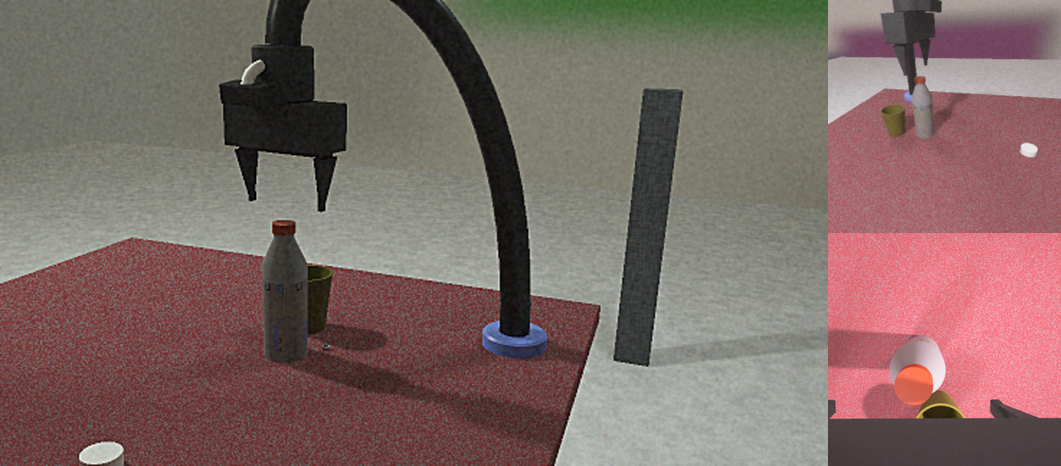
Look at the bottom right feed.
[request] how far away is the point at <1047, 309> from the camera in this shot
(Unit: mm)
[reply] 340 millimeters
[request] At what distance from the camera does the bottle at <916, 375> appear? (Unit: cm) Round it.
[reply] 15 centimeters
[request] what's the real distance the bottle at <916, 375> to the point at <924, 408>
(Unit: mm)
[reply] 119 millimeters
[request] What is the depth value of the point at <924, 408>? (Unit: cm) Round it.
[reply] 26 centimeters
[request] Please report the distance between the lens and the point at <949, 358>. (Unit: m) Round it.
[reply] 0.34 meters
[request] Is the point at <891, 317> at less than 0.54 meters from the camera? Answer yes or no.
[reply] Yes
